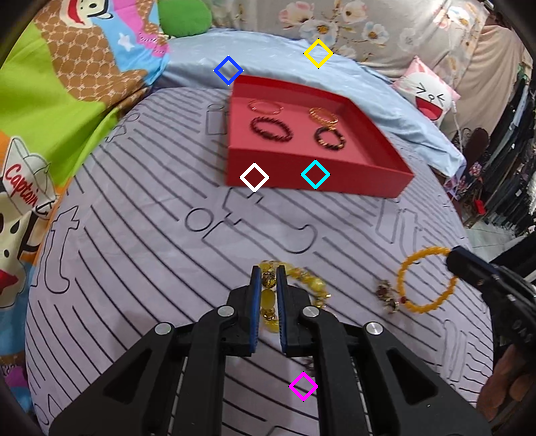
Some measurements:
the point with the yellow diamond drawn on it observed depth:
31.4 inches.
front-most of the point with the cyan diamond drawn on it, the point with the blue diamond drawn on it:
The point with the cyan diamond drawn on it.
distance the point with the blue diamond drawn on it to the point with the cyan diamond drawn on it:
14.8 inches.
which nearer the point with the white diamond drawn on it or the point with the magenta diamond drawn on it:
The point with the magenta diamond drawn on it.
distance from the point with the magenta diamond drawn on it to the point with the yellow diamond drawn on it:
47.8 inches.
